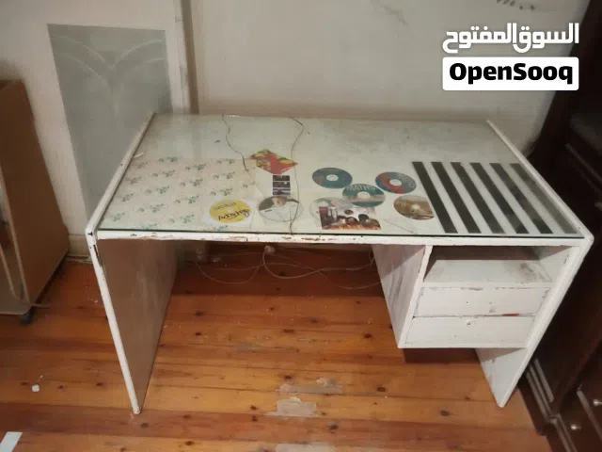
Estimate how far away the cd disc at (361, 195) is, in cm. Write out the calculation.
Edges: (342, 194), (385, 196)
Physical size ~ 12.1 cm
Apparent size = sqrt((385 - 342)**2 + (196 - 194)**2) = 43 px
Focal length ~ 450 px
Depth = focal length * physical size / apparent size = 450 * 12.1 / 43 = 126.6 cm
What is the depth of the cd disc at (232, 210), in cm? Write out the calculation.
Edges: (208, 211), (251, 211)
Physical size ~ 11.2 cm
Apparent size = 251 - 208 = 43 px
Depth = focal length * physical size / apparent size = 450 * 11.2 / 43 = 117.2 cm
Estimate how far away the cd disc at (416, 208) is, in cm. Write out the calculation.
Edges: (393, 204), (432, 210)
Physical size ~ 10.9 cm
Apparent size = sqrt((432 - 393)**2 + (210 - 204)**2) = 39 px
Depth = focal length * physical size / apparent size = 450 * 10.9 / 39 = 125.8 cm
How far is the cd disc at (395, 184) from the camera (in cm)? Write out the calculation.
Edges: (375, 178), (416, 187)
Physical size ~ 12.3 cm
Apparent size = sqrt((416 - 375)**2 + (187 - 178)**2) = 42 px
Depth = focal length * physical size / apparent size = 450 * 12.3 / 42 = 131.8 cm
